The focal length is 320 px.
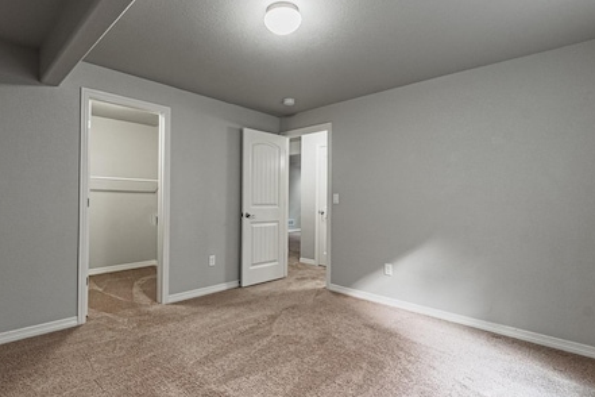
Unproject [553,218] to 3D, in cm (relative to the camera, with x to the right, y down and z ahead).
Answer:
(203, 16, 280)

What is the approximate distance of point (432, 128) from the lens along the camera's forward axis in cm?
344

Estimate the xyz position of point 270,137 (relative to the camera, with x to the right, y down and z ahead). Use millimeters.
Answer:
(-408, -862, 4525)

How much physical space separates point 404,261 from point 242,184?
2.14 metres

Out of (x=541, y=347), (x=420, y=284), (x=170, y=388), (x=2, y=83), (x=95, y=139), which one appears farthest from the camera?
(x=95, y=139)

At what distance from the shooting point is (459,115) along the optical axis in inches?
129

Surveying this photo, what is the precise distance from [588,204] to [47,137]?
171 inches

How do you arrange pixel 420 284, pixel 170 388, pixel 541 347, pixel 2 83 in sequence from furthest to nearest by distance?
pixel 420 284, pixel 541 347, pixel 2 83, pixel 170 388

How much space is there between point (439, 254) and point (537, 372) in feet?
3.95

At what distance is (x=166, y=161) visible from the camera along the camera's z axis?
3419 mm

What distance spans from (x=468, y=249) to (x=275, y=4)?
2.68m

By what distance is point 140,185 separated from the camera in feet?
17.2

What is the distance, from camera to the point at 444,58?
9.70 ft

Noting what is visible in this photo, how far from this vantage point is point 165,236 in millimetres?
3392

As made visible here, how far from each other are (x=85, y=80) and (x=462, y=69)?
138 inches

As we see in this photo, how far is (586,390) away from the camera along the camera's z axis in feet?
7.00

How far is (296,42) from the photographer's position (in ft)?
8.40

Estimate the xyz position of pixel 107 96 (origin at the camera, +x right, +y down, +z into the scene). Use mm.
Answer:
(-1833, -975, 2934)

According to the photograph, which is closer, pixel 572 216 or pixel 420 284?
pixel 572 216

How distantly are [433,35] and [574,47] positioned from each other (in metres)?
1.14

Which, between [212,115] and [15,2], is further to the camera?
[212,115]

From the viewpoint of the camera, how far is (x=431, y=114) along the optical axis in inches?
136
